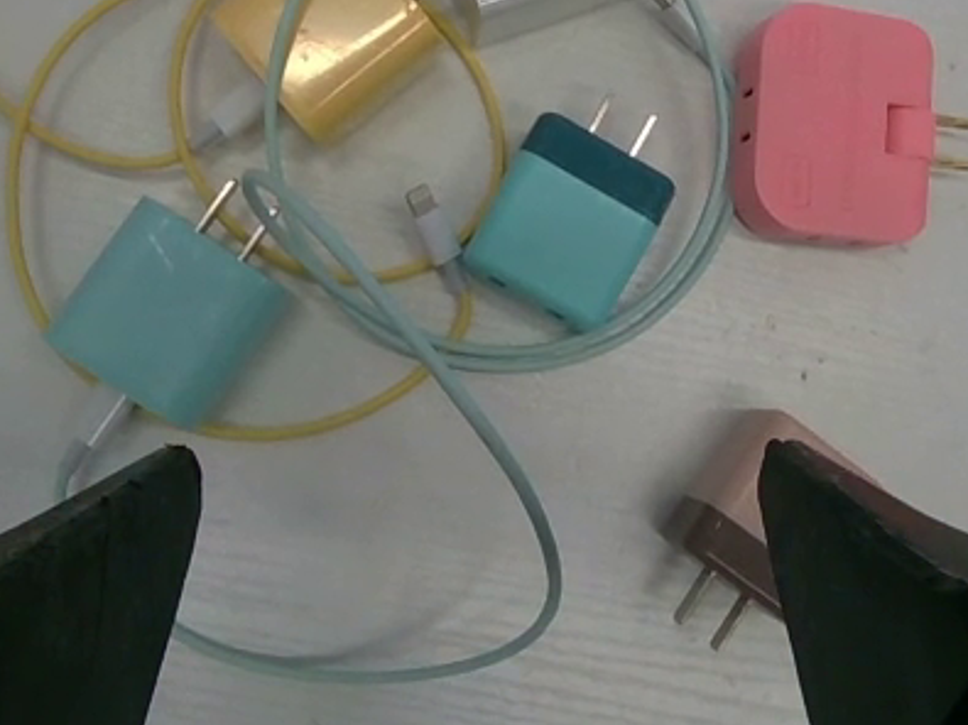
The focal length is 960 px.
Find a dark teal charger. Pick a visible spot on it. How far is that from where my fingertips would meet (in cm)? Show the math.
Where the fingertips would meet: at (482, 460), depth ≈ 14.8 cm
Dark teal charger: at (569, 216), depth ≈ 24.0 cm
Ahead = object depth - fingertip depth = 24.0 - 14.8 = 9.2 cm
Right of the fingertips ≈ 1.7 cm
Down from the fingertips ≈ -4.6 cm
Distance = √(ahead² + right² + down²) = √(9.2² + 1.7² + (-4.6)²) = 10.4 cm
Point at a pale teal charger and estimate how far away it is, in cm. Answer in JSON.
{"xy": [165, 307], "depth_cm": 22.3}
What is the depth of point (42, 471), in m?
0.241
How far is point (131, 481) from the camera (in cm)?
12.5
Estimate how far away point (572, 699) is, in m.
0.258
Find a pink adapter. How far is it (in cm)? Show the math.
Pixel: (831, 123)
Opposite edges: (852, 244), (865, 14)
Size in pixels = √((865 - 852)² + (244 - 14)²) = 230 px
Physical size ≈ 6.5 cm
Distance = focal length × physical size / size in pixels = 960 × 6.5 / 230 = 27.1 cm
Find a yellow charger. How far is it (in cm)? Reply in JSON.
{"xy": [324, 50], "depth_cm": 23.1}
